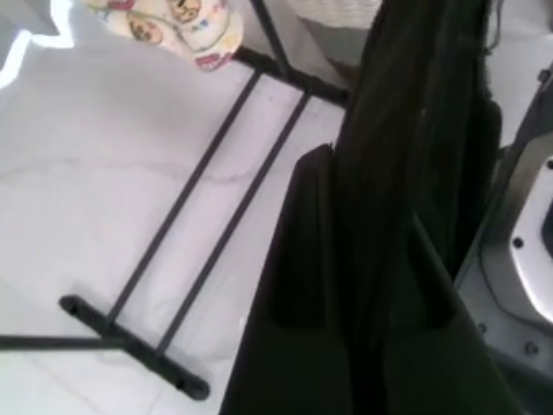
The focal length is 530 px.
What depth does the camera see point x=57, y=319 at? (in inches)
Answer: Maybe 49.6 inches.
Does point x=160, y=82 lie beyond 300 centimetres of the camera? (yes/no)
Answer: No.
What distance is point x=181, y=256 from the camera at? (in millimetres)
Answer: Roughly 1242 millimetres from the viewpoint.
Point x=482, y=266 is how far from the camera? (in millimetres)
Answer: Estimated at 374 millimetres.
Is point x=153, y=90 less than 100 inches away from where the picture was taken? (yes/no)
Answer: Yes.
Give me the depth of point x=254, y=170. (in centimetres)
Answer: Somewhere near 126.1 centimetres.
